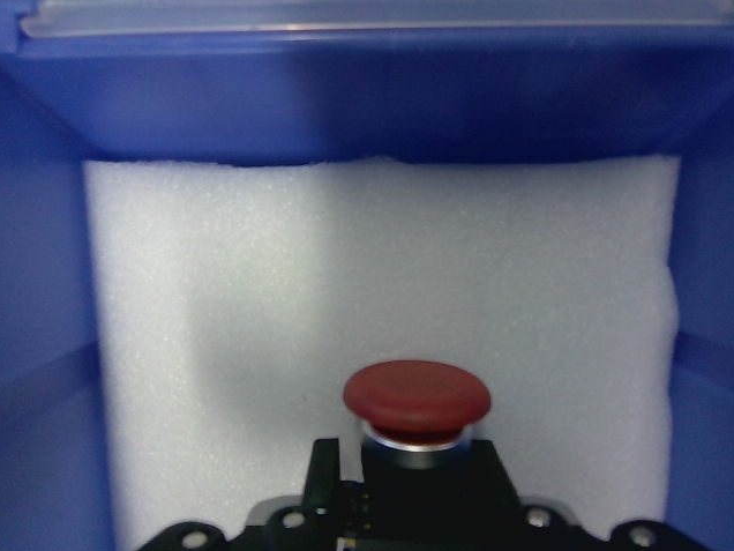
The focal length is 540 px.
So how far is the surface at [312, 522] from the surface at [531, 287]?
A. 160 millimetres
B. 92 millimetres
B

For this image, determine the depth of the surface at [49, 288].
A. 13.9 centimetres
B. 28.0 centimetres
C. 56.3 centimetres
A

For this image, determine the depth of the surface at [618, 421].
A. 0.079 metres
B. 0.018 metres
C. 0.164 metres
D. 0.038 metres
C

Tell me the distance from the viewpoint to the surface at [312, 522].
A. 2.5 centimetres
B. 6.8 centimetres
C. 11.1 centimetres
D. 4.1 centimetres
C

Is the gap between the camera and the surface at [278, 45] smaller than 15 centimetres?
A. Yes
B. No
A

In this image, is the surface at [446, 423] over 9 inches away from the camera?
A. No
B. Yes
A

